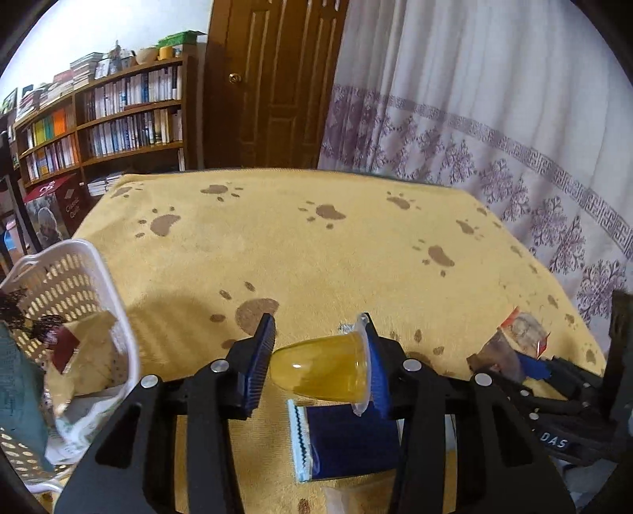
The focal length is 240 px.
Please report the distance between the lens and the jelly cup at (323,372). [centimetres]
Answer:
about 11cm
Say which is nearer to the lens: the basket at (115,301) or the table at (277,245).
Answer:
the basket
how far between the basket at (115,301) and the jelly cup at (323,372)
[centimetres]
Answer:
about 12cm
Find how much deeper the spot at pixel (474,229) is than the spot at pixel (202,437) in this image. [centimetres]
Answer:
about 34cm
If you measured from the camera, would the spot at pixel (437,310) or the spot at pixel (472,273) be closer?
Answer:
the spot at pixel (437,310)
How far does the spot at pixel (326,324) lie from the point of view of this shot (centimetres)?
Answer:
about 20cm
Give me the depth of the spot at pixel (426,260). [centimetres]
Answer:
about 29cm
